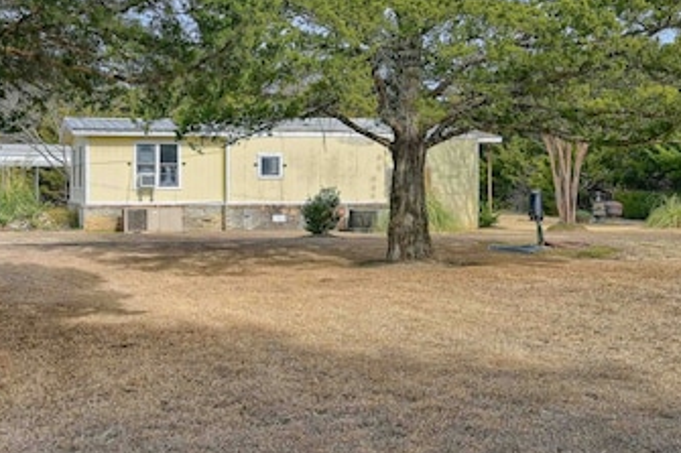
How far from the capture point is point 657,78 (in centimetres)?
1261

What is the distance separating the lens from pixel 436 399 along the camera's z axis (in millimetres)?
5703

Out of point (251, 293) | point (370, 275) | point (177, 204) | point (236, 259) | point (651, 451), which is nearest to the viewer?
point (651, 451)

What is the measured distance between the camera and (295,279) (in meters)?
12.7

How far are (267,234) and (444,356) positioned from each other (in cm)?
1593

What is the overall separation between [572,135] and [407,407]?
933 centimetres

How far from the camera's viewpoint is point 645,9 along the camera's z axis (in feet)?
38.7

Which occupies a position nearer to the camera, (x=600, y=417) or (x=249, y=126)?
(x=600, y=417)

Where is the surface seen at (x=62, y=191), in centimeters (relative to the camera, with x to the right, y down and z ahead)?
(-1091, -135, 3569)

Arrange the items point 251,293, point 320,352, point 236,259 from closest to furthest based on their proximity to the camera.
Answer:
point 320,352
point 251,293
point 236,259

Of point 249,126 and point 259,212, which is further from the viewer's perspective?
point 259,212

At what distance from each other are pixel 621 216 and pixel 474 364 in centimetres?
2684

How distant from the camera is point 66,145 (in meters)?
30.0

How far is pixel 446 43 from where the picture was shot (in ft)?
38.3

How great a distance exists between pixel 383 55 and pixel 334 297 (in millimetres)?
3528

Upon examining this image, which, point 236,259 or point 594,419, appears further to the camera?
point 236,259

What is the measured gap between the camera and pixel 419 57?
12.3 meters

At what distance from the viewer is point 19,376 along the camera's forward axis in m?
6.28

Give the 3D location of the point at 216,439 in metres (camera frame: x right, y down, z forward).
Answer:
(-0.64, 1.09, 4.75)

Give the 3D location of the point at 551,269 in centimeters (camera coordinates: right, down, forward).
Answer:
(312, 62, 1415)

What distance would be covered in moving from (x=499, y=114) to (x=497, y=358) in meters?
6.58

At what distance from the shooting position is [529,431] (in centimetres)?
499

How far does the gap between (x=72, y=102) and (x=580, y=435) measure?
5.57 m
